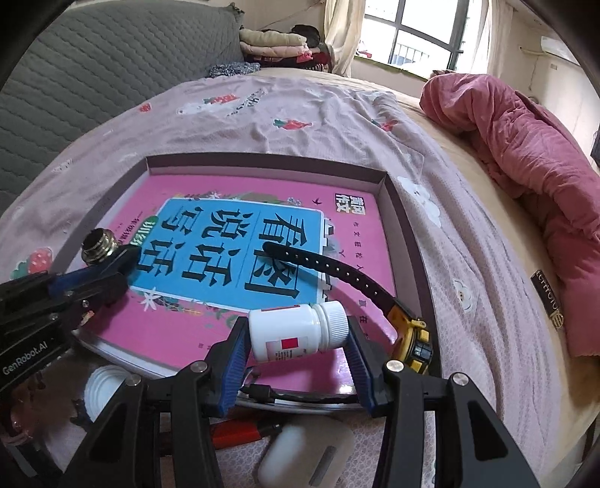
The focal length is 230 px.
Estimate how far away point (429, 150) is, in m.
0.34
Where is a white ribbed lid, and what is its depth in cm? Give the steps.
Position in the image: (334, 311)
Opposite edges: (331, 301), (340, 347)
Apparent size = √((340 − 331)² + (347 − 301)²) = 47 px
Actual size ≈ 2.3 cm
Distance from the camera = focal length × actual size / apparent size = 230 × 2.3 / 47 = 11.3 cm
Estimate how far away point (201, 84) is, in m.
0.59
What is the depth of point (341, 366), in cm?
13.0
